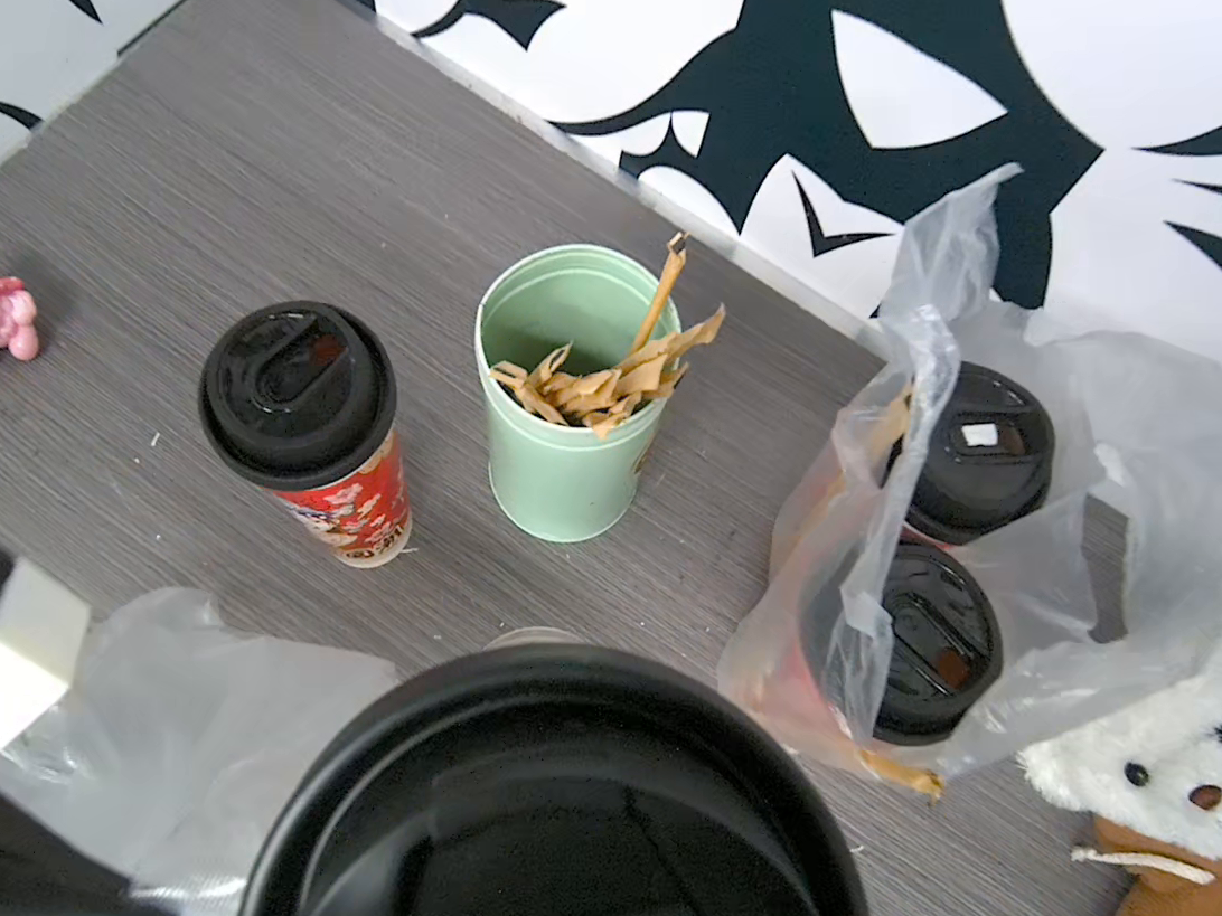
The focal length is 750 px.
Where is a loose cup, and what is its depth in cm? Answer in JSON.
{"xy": [304, 408], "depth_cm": 33.9}
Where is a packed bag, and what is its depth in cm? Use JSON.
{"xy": [1060, 523], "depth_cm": 32.9}
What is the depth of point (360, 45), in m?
0.635
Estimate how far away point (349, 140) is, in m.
0.604
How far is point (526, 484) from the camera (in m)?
0.444
